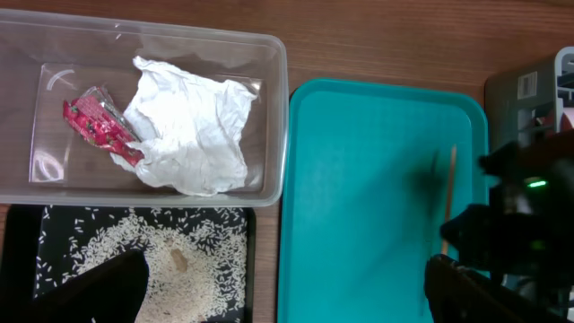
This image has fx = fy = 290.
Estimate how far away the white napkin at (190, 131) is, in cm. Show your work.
Actual size ≈ 14.6 cm
Opposite edges: (125, 116), (237, 143)
Size in the image = √((237 - 125)² + (143 - 116)²) = 115 px
Distance = focal length · actual size / size in the image = 290 · 14.6 / 115 = 36.8 cm
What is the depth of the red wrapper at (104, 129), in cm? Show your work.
Actual size ≈ 4.8 cm
Opposite edges: (87, 141), (122, 117)
Size in the image = √((122 - 87)² + (141 - 117)²) = 42 px
Distance = focal length · actual size / size in the image = 290 · 4.8 / 42 = 33.1 cm
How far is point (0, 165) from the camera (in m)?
0.336
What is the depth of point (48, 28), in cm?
29.9
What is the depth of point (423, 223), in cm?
42.5
